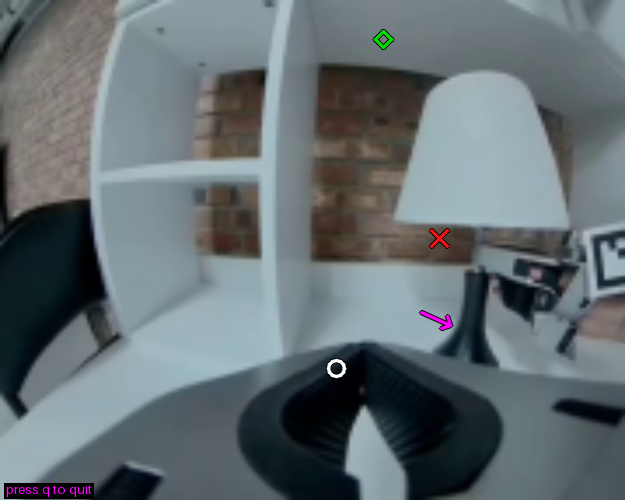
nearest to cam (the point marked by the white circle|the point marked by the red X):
The point marked by the white circle.
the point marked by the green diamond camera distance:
25.2 centimeters.
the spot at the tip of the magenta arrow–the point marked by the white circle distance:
35.3 centimeters.
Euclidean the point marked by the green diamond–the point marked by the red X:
44.8 centimeters.
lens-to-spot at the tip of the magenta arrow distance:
33.2 centimeters.
